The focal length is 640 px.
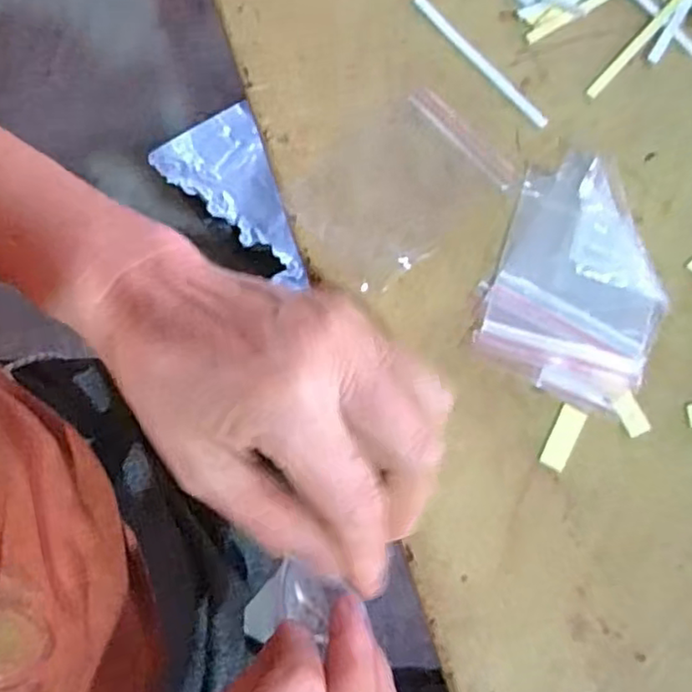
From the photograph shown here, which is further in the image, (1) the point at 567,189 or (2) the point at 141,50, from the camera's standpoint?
(2) the point at 141,50

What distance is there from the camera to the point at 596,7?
0.345m

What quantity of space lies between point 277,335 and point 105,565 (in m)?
0.186

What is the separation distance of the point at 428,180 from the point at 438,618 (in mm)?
198

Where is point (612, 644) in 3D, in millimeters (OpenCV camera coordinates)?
(103, 116, 249)

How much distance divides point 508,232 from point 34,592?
254 millimetres

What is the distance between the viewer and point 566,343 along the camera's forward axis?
0.935 ft

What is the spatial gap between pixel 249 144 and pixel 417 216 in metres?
0.915

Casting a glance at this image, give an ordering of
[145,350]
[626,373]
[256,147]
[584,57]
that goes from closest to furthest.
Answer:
[145,350] → [626,373] → [584,57] → [256,147]

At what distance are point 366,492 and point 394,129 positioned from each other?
0.198 meters

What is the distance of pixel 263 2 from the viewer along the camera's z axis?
347mm

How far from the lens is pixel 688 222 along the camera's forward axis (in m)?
0.307

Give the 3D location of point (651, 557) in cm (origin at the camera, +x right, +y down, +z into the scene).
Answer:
(12.3, 8.5, 26.0)

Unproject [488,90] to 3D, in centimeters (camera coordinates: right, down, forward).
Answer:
(7.3, -13.2, 33.2)

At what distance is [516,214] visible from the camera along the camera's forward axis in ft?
1.009

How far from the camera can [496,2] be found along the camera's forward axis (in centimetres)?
34.7

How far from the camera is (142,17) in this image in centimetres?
121.4

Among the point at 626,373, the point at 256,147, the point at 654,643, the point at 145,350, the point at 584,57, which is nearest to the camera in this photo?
the point at 145,350

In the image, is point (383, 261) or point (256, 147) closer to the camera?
point (383, 261)

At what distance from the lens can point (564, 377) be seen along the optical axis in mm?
281

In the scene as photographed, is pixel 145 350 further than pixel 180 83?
No

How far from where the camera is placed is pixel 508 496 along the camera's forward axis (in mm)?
267

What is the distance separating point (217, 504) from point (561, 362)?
160 millimetres
